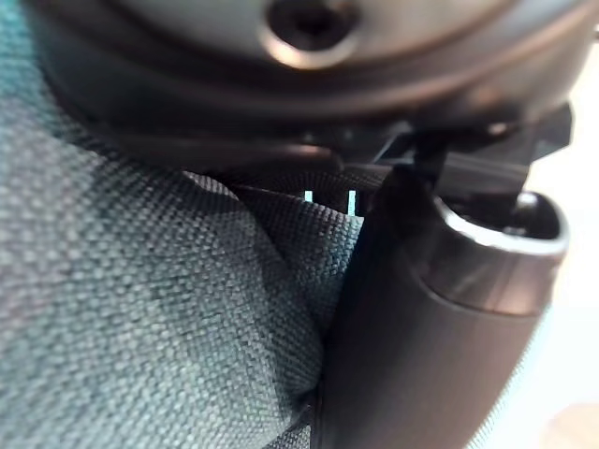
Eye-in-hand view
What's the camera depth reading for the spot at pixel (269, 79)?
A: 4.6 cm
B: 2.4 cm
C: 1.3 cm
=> A
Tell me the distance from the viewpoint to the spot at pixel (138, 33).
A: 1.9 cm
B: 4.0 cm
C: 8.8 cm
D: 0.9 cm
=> B
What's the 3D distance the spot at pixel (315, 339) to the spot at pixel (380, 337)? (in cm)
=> 1.7 cm.
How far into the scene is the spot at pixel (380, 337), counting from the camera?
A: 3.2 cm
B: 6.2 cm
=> B
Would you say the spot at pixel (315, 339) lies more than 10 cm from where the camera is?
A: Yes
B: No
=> B
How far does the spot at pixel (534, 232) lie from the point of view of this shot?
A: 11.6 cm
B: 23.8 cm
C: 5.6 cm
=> C
